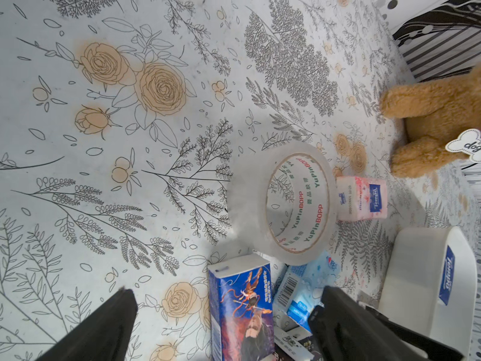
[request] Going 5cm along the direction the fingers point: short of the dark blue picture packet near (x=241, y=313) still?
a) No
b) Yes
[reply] a) No
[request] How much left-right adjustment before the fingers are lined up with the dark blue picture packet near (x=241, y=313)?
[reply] 1.3cm right.
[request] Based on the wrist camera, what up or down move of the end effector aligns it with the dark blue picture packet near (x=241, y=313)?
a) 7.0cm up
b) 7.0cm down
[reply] b) 7.0cm down
